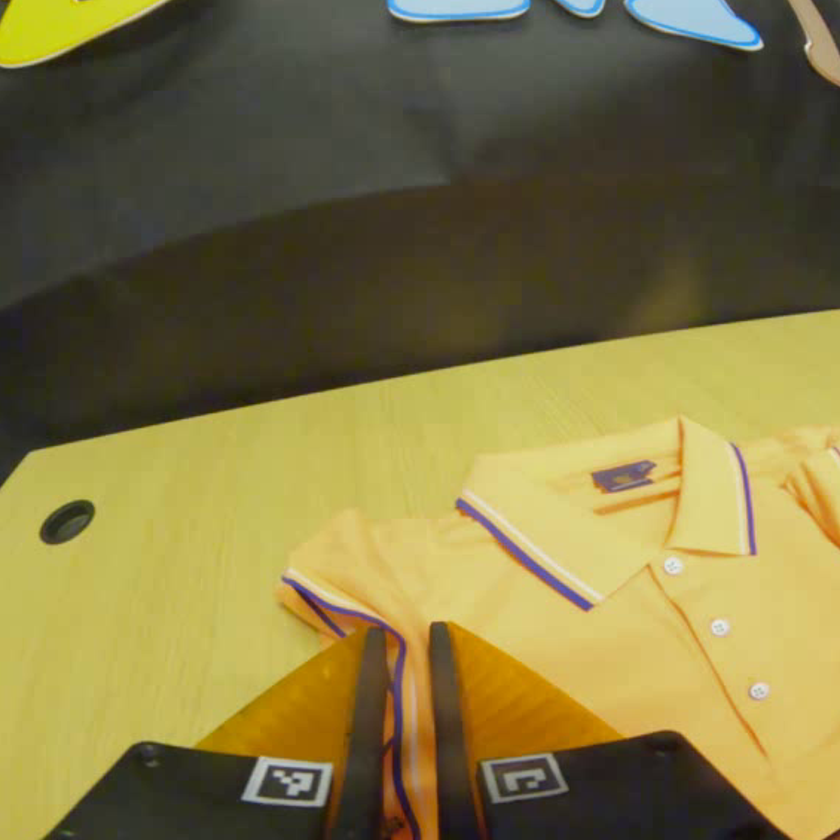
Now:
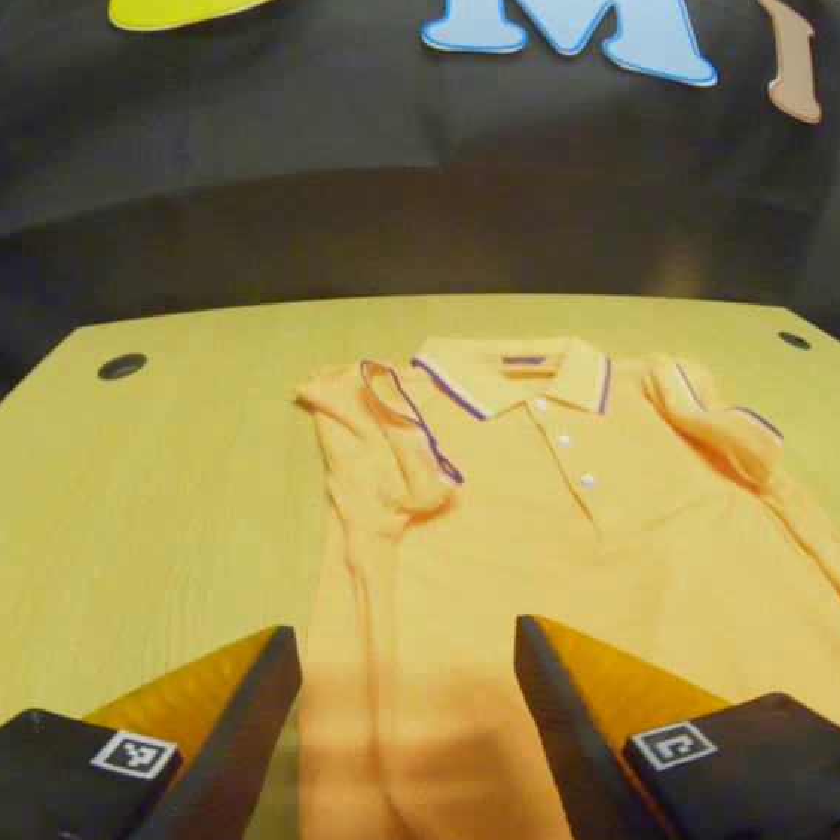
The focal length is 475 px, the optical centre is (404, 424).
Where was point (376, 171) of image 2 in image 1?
[363, 200]
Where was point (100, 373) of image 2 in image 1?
[43, 534]
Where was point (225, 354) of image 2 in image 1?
[193, 494]
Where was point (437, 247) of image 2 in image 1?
[465, 296]
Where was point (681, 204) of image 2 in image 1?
[753, 201]
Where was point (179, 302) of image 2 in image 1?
[141, 406]
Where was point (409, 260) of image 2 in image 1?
[430, 320]
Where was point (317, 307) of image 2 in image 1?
[315, 399]
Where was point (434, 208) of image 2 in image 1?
[453, 243]
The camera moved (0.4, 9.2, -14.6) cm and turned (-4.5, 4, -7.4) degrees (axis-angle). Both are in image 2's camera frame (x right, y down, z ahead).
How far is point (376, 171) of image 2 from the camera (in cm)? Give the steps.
In image 1: (363, 200)
Lens distortion: too large to triangulate
Estimated depth ≈ 47.1 cm
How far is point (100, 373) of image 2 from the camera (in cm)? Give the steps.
In image 1: (43, 534)
Lens distortion: too large to triangulate
Estimated depth ≈ 43.1 cm
